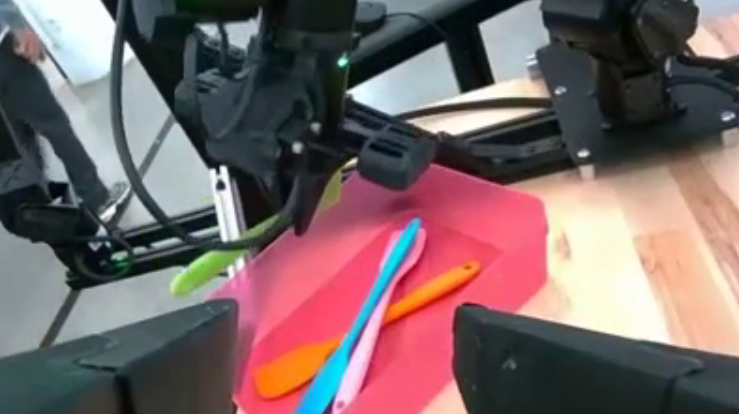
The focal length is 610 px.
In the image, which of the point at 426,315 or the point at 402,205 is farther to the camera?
the point at 402,205

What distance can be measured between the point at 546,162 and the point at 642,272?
14.5 centimetres

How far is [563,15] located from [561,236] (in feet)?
0.566

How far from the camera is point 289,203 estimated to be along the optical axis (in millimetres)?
416

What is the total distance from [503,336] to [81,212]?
0.677 m

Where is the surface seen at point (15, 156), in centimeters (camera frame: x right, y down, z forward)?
(-37.8, -5.5, 60.8)

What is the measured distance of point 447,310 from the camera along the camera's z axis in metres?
0.494

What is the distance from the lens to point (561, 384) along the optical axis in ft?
0.265

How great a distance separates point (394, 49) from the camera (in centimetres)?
79.8

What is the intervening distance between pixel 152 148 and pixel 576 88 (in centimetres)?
286.3

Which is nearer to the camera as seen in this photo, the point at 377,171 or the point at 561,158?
the point at 377,171

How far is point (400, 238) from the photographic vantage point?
560mm

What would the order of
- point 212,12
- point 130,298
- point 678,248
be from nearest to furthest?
point 212,12 → point 678,248 → point 130,298

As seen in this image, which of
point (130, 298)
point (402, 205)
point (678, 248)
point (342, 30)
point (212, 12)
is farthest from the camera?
point (130, 298)

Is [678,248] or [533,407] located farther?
[678,248]

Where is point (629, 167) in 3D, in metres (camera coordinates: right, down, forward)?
(0.219, -0.033, 0.549)

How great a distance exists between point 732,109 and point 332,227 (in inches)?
13.44

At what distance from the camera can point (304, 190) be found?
41.6 cm

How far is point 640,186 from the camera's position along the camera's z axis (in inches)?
20.76

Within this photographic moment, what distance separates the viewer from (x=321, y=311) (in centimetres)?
54.3

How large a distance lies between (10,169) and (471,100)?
515mm

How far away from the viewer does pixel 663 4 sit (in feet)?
1.531

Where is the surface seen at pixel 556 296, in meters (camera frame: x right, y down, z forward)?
(0.136, 0.067, 0.470)
